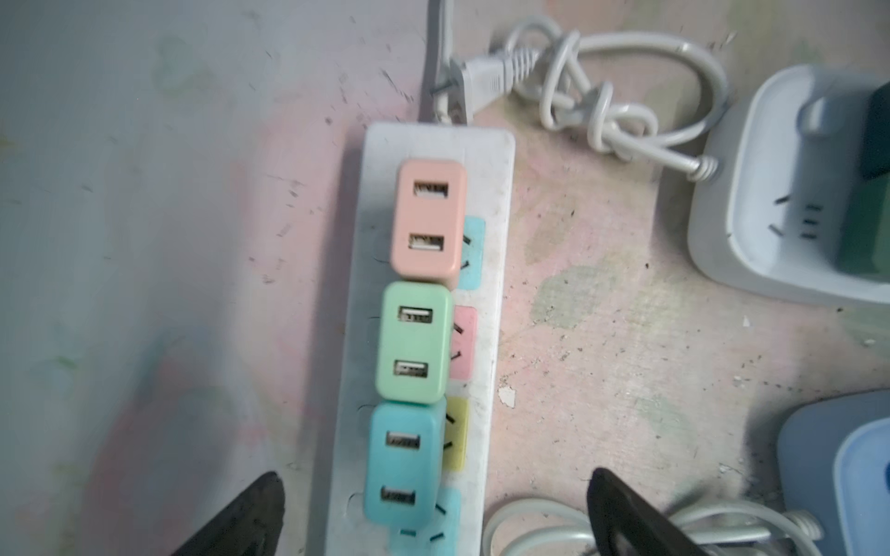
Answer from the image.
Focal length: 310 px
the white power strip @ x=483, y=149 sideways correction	Right by 0.024 metres
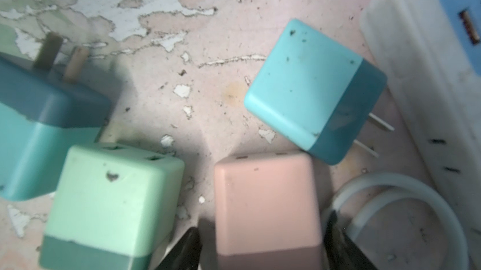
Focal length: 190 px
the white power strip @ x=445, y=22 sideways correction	Right by 0.068 metres
